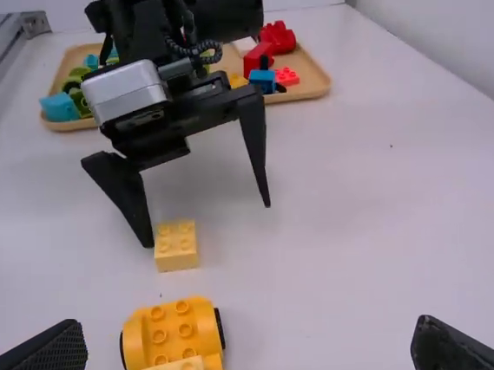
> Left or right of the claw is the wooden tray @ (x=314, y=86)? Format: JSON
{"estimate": "right"}
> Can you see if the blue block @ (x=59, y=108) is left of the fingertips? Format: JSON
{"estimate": true}
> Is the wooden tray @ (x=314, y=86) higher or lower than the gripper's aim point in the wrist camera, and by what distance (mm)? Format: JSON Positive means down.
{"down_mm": -25}
